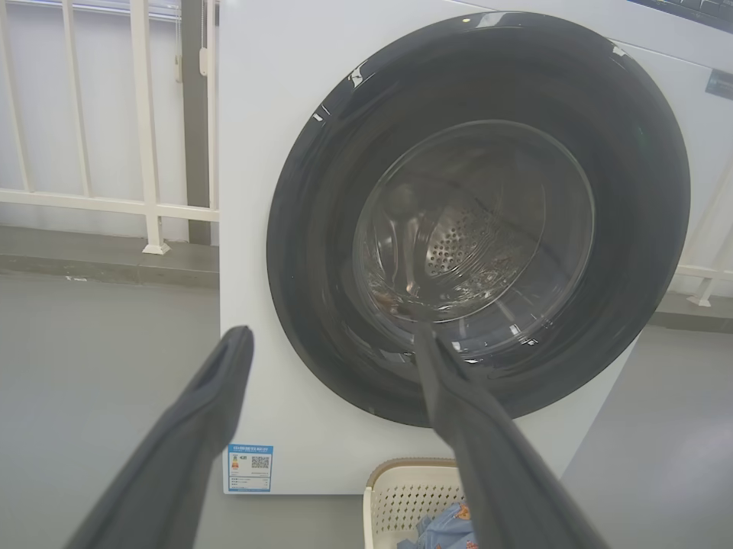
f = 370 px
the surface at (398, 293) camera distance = 52.1 cm
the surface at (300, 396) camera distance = 51.9 cm
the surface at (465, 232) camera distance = 51.1 cm
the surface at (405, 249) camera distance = 49.9 cm
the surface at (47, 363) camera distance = 82.8 cm
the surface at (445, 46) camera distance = 35.6 cm
